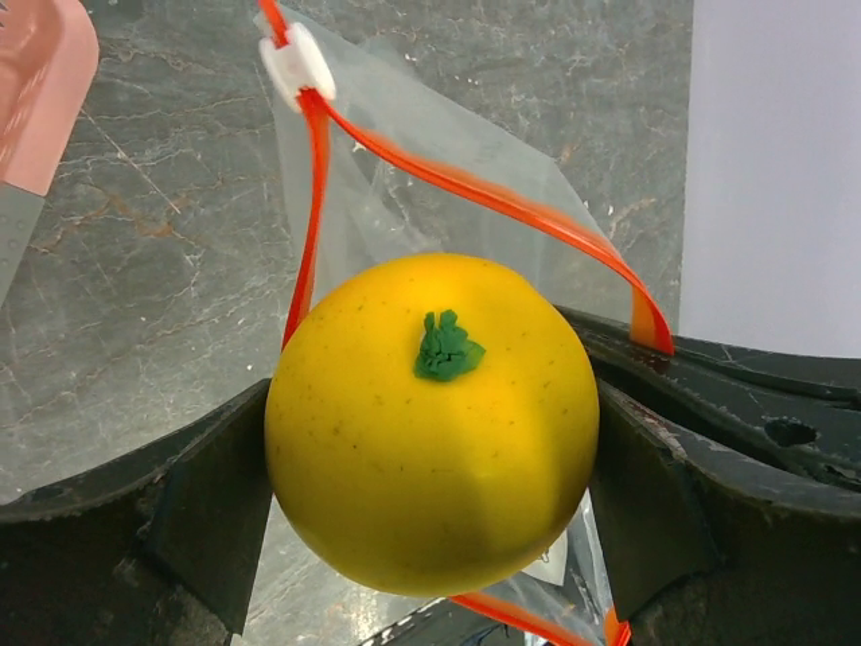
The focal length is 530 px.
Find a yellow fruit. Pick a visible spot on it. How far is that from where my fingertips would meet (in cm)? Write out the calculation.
Where the fingertips would meet: at (430, 390), depth ≈ 14.9 cm
Yellow fruit: at (428, 487), depth ≈ 9.3 cm
Ahead = object depth - fingertip depth = 9.3 - 14.9 = -5.6 cm
Right of the fingertips ≈ 0.1 cm
Down from the fingertips ≈ 1.0 cm
Distance = √(ahead² + right² + down²) = √((-5.6)² + 0.1² + 1.0²) = 5.7 cm
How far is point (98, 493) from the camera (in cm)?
7.5
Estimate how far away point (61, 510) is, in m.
0.07
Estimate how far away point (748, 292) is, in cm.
65.8
